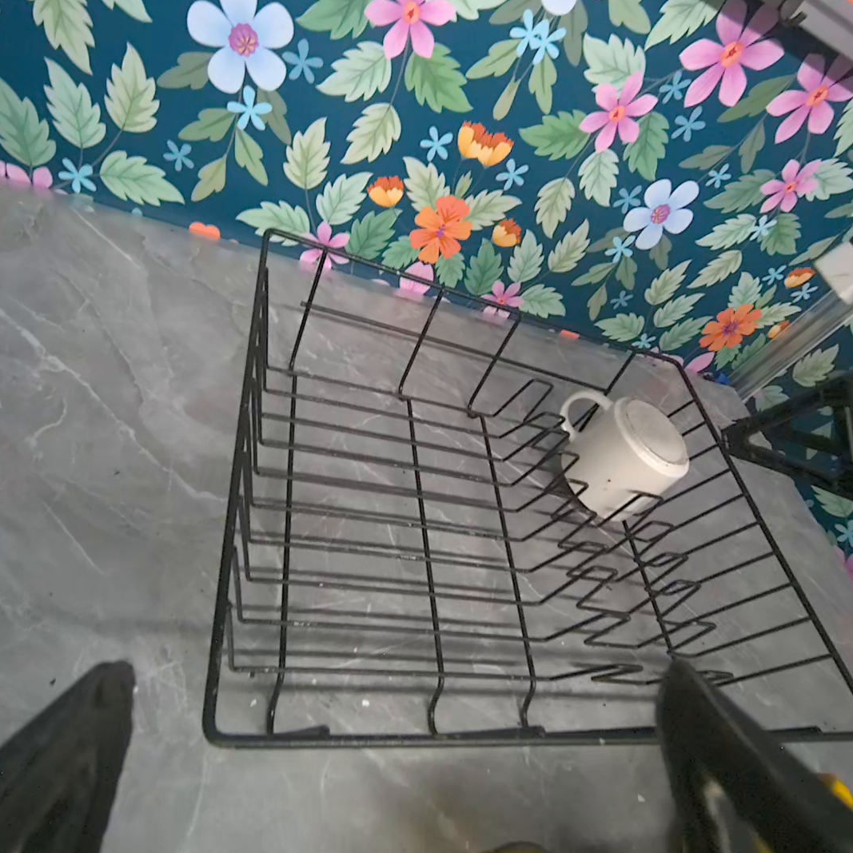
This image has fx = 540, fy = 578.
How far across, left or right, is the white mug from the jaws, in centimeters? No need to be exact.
Right 21 centimetres
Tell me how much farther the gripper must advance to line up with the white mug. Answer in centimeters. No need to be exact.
About 33 centimetres
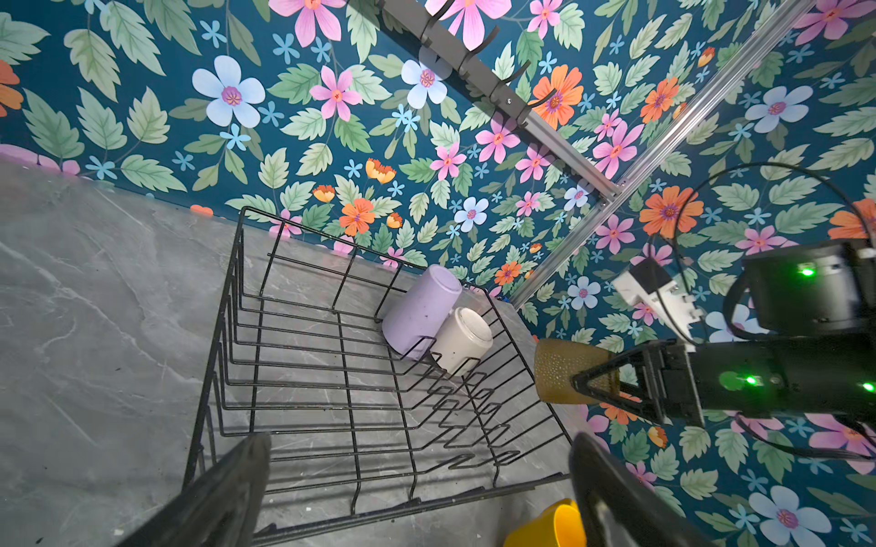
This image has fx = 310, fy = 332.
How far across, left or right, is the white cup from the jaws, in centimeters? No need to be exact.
Right 7 centimetres
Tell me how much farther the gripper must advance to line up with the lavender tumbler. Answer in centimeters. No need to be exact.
About 33 centimetres
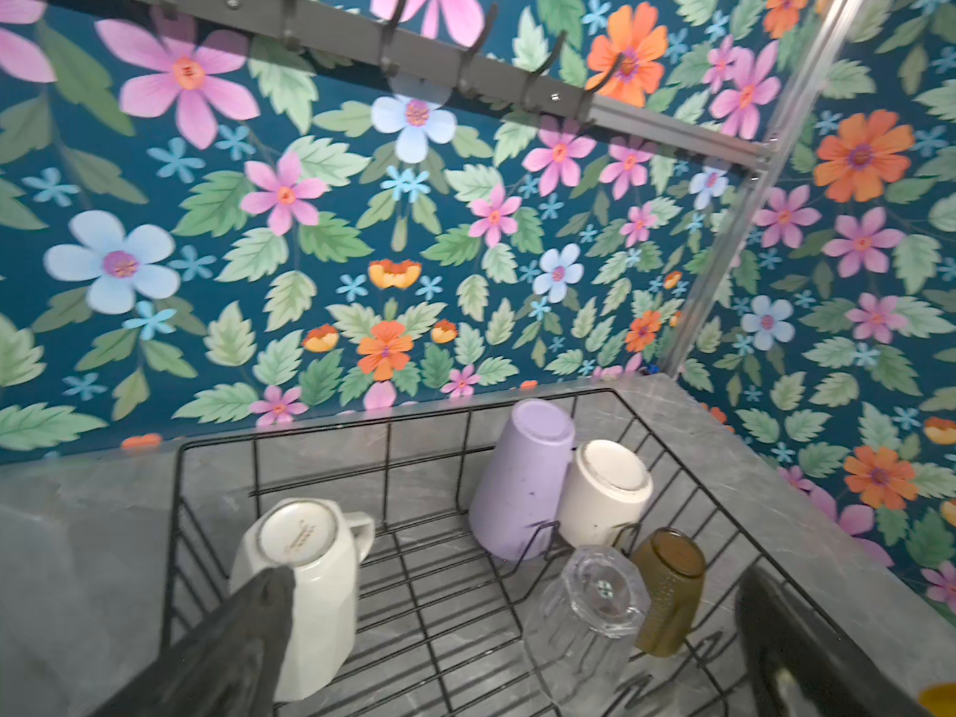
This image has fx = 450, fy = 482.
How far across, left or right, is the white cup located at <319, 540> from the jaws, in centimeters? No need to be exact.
Left 12 centimetres
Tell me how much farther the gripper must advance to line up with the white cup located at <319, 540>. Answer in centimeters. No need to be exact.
About 14 centimetres
